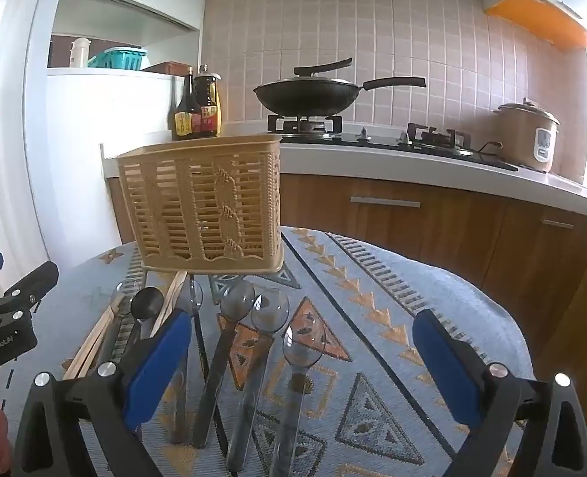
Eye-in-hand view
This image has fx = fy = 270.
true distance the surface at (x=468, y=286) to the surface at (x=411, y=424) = 21.3 centimetres.
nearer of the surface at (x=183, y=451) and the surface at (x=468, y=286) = The surface at (x=183, y=451).
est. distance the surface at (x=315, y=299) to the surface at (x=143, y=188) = 21.9 centimetres.
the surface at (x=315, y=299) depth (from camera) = 26.5 centimetres.
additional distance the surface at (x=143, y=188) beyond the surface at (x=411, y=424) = 12.0 centimetres.
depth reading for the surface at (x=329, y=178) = 51.0 centimetres.
